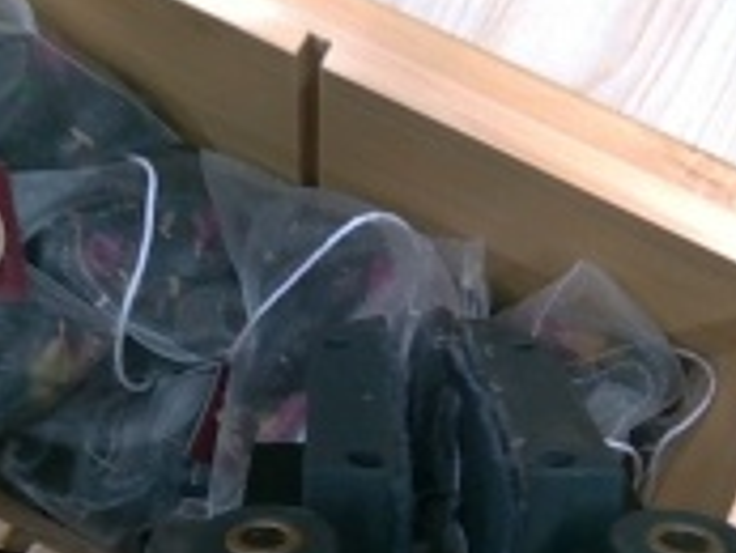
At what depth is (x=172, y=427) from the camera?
0.472 ft

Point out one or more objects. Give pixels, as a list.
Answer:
- mesh tea bag (295, 299)

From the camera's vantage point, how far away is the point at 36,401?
13.1 cm

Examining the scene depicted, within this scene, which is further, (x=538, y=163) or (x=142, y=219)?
(x=142, y=219)

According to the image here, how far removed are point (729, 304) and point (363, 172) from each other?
5.3cm

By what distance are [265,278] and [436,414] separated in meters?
0.044

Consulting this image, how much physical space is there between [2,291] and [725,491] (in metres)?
0.098

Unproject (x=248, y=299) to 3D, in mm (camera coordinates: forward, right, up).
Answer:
(139, -18, -4)

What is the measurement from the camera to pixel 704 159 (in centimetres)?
11.7

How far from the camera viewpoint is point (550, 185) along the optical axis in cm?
11.7

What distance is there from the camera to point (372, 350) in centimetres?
10.0

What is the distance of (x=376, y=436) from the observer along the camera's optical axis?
0.083 metres

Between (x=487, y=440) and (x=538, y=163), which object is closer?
(x=487, y=440)

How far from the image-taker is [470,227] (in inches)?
5.11

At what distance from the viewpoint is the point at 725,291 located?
0.388ft

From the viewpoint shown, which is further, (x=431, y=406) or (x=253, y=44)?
(x=253, y=44)

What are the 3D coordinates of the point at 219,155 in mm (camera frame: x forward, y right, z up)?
(149, -24, 19)

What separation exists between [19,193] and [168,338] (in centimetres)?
3.0
